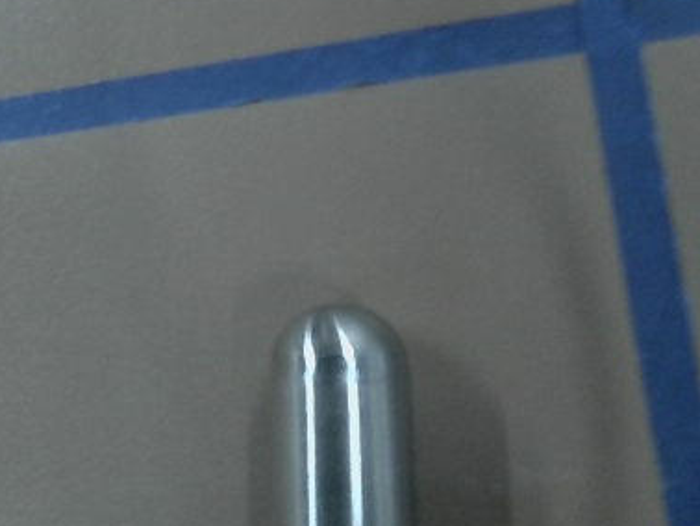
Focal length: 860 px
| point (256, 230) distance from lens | 6.8 inches. |
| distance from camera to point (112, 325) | 7.0 inches. |
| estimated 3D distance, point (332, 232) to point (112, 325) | 2.0 inches. |
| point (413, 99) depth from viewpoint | 6.6 inches. |
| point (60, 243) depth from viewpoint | 7.1 inches. |
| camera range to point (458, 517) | 6.4 inches. |
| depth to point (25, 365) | 7.1 inches. |
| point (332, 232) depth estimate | 6.7 inches. |
